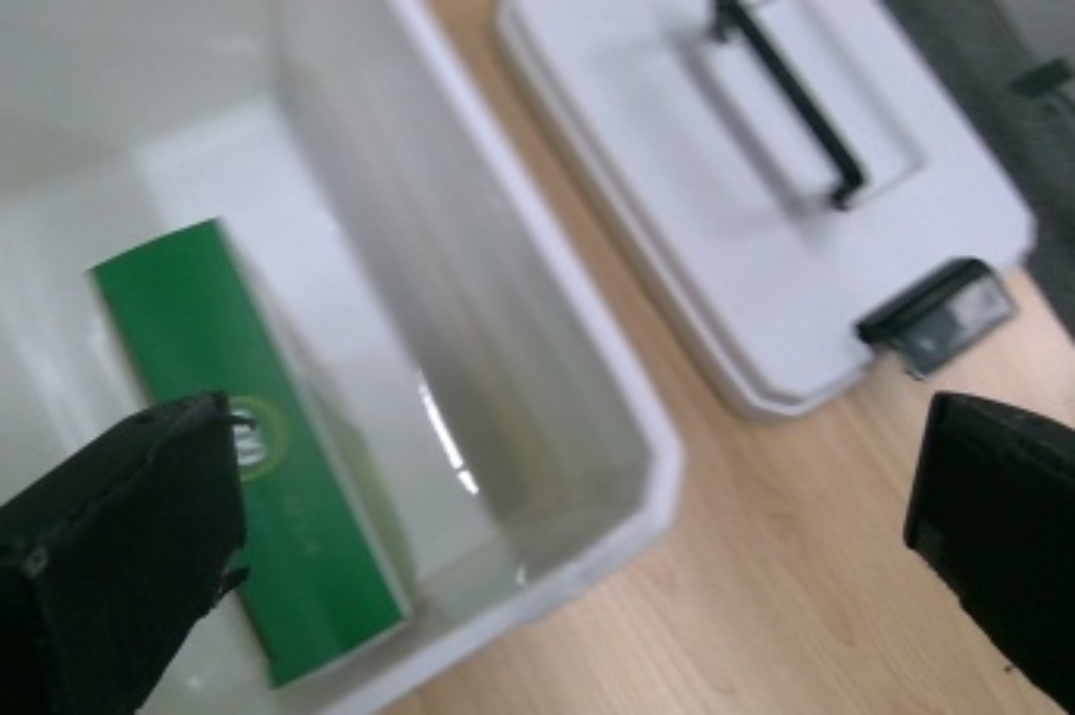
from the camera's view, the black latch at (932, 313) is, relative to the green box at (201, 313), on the right.
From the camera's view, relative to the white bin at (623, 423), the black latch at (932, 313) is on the right.
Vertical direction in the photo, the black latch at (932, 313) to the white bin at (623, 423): down.
